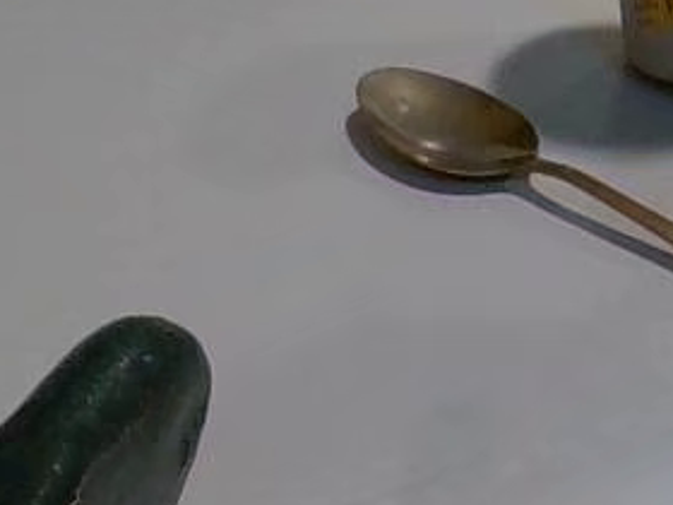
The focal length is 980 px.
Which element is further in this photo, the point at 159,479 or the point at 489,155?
the point at 489,155

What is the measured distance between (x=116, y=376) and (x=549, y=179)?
189 millimetres

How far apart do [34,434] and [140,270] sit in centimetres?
17.5

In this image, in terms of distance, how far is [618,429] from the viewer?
18.6 cm

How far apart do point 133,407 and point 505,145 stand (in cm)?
20.0

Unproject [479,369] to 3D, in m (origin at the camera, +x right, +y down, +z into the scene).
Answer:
(0.030, 0.025, 0.205)

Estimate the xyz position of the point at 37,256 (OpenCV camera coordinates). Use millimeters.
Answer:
(-76, 1, 260)

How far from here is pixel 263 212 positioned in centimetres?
26.3

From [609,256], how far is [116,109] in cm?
16.8

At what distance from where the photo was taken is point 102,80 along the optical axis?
33.8cm

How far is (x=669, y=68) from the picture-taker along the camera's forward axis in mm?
289

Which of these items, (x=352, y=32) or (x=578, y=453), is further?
(x=352, y=32)

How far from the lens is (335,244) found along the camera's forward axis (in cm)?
24.8

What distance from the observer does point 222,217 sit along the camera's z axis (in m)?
0.264

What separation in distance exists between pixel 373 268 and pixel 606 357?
6.2 cm

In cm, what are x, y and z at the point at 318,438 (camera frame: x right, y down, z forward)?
(-0.3, 3.7, 19.5)

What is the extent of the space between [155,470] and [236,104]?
0.233 metres

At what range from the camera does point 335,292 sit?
23.2 cm

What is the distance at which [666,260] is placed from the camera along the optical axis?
22.5 centimetres

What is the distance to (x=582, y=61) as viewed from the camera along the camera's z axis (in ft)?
1.012

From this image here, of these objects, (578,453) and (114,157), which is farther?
(114,157)

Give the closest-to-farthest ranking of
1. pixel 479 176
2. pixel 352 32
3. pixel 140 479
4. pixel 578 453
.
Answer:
pixel 140 479 < pixel 578 453 < pixel 479 176 < pixel 352 32

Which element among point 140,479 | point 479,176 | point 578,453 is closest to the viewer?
point 140,479
